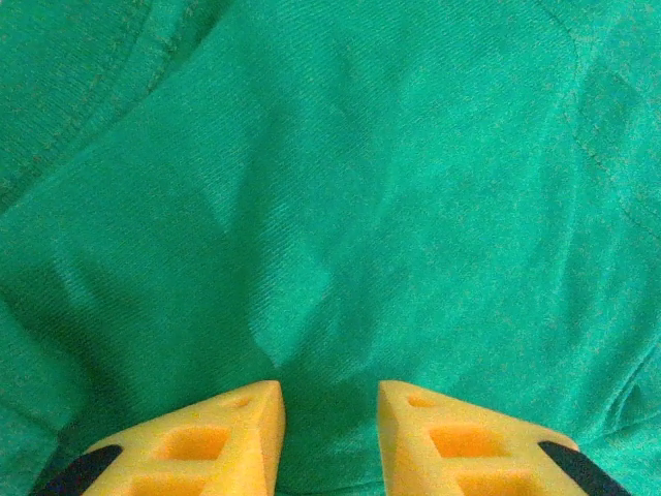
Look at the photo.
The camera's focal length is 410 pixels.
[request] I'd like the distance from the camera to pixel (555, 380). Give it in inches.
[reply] Maybe 4.7 inches.
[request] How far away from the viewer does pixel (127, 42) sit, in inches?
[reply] 2.9 inches.
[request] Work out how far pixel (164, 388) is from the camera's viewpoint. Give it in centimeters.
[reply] The camera is 8.3 centimeters from pixel (164, 388).
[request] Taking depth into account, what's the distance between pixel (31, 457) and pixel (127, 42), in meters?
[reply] ~0.077 meters
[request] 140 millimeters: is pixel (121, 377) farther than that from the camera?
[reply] No
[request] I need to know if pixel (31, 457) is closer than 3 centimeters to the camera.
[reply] No
